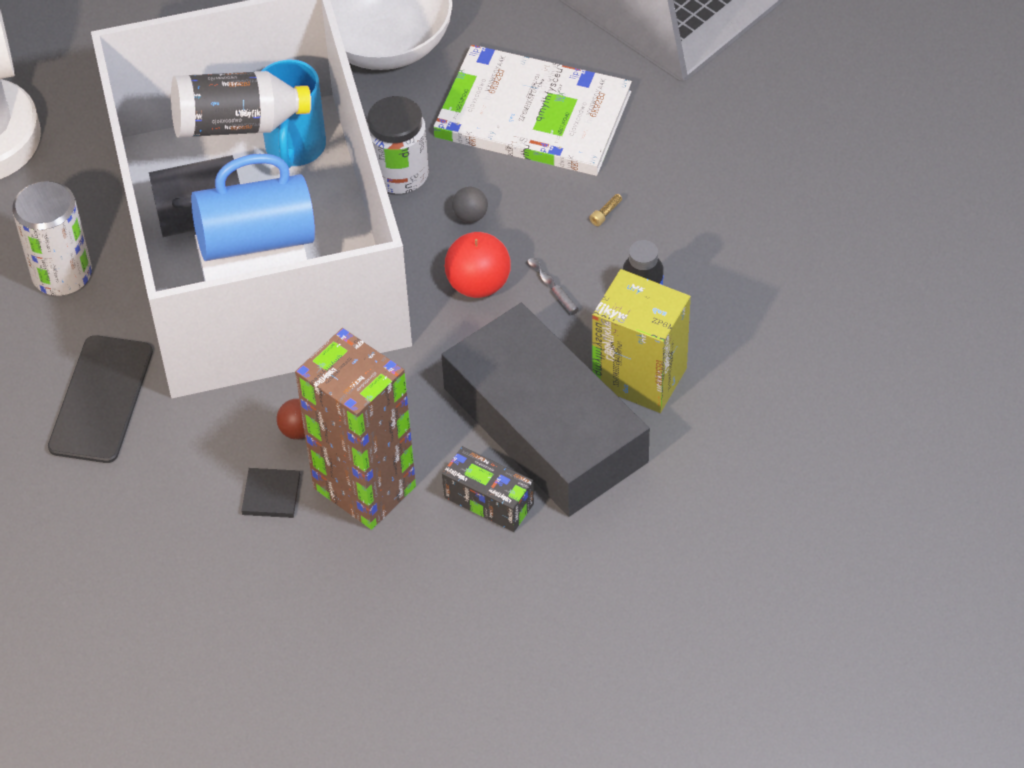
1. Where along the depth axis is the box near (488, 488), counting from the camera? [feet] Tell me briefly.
Roughly 8.4 ft from the viewpoint.
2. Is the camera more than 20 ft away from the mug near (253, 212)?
no
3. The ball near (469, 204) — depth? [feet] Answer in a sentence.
That's 9.2 ft.
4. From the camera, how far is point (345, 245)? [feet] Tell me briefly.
About 9.2 ft.
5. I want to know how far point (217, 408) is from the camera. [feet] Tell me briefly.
Maybe 8.8 ft.
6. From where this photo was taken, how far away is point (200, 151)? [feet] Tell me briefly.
Roughly 9.5 ft from the viewpoint.
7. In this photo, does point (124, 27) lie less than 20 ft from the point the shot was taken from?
yes
